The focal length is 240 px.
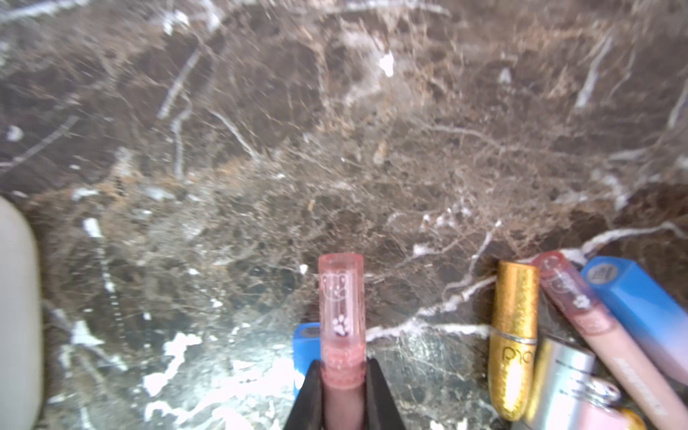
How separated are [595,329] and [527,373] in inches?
1.66

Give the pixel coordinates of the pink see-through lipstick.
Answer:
(341, 298)

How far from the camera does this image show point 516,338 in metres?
0.121

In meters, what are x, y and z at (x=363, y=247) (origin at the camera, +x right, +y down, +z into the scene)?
(0.012, 0.017, 0.137)

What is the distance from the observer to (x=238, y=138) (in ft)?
0.455

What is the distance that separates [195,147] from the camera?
0.139 m

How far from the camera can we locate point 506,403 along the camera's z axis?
122mm

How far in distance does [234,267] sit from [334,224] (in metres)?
0.061

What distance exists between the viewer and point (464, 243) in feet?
0.452

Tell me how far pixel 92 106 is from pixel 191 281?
0.111 meters

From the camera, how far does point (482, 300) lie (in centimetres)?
13.7

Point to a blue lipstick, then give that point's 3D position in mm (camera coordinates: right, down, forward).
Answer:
(305, 337), at (-18, 56, 119)

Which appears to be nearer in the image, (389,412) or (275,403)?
(389,412)

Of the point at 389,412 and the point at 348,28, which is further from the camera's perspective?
the point at 348,28

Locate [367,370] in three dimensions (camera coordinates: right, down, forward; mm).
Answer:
(8, 46, 78)

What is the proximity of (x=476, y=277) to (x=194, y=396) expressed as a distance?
171mm

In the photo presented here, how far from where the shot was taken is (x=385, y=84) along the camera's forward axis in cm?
14.0

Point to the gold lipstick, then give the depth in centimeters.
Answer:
(513, 335), 12.1 centimeters

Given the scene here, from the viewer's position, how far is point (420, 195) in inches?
5.44

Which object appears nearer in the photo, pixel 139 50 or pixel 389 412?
pixel 389 412
